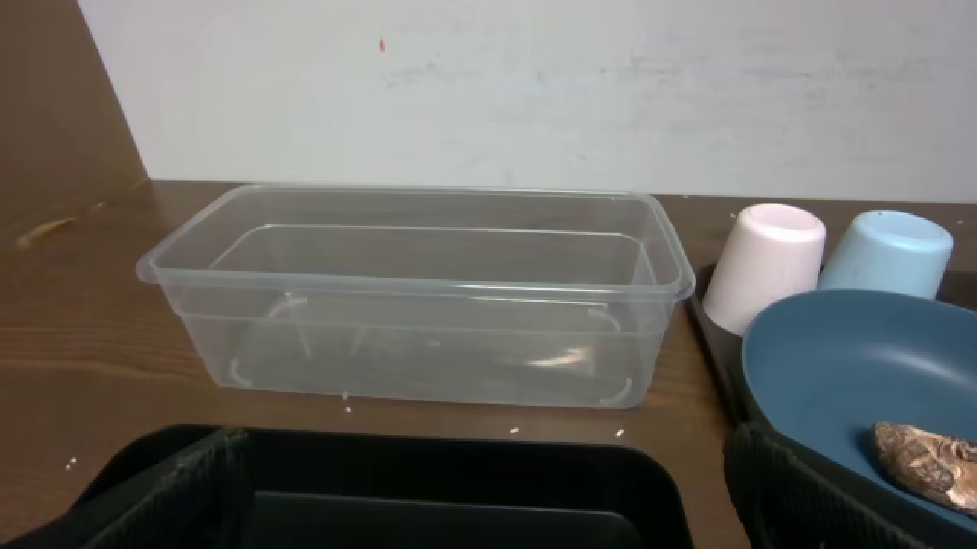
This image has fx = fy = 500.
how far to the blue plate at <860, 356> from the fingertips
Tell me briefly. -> 33.8 centimetres.
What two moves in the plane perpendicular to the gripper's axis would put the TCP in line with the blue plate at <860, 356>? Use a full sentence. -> The gripper should go 24.5 centimetres to the right and 12.0 centimetres down.
